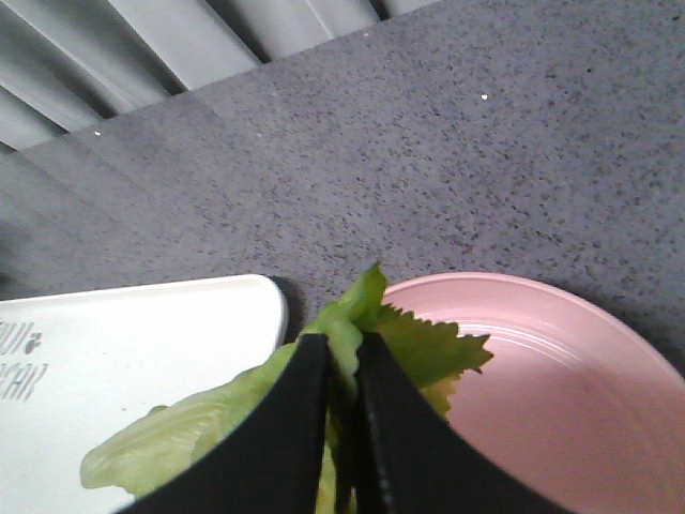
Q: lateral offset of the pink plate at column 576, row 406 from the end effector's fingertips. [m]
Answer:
right: 0.091 m
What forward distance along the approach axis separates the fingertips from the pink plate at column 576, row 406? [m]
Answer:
0.068 m
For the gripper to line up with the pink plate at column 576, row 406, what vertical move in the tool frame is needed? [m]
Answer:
down: 0.064 m
